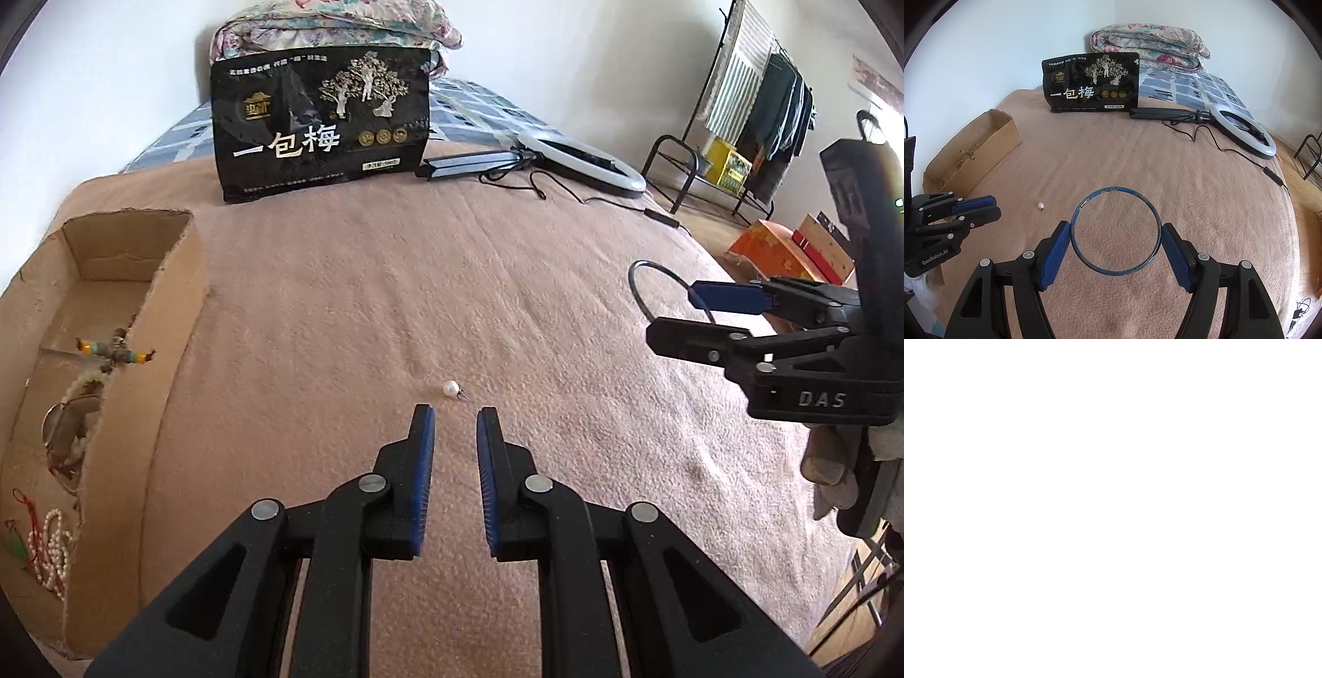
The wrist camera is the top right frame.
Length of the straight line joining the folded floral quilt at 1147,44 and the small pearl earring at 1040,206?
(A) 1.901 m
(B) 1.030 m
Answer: (B) 1.030 m
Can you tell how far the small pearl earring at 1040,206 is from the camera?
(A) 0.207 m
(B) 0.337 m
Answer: (A) 0.207 m
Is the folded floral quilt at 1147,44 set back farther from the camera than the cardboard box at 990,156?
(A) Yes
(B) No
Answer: (A) Yes
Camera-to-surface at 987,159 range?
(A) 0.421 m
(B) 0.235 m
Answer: (B) 0.235 m
